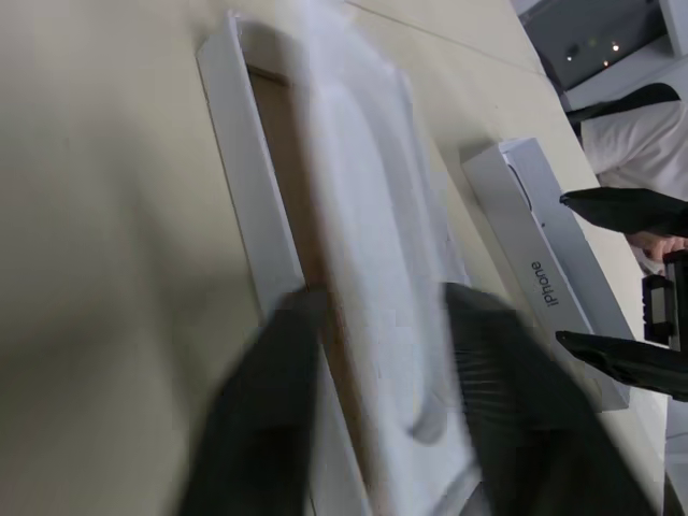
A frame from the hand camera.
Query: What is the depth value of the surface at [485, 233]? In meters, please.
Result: approximately 0.294 meters
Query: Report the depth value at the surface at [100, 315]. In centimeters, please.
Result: approximately 10.6 centimeters
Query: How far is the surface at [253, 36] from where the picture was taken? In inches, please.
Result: approximately 6.1 inches
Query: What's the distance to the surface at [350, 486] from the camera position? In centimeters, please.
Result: approximately 10.8 centimeters
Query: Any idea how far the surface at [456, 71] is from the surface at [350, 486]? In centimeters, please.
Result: approximately 36.2 centimeters
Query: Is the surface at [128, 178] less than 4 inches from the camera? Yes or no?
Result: no
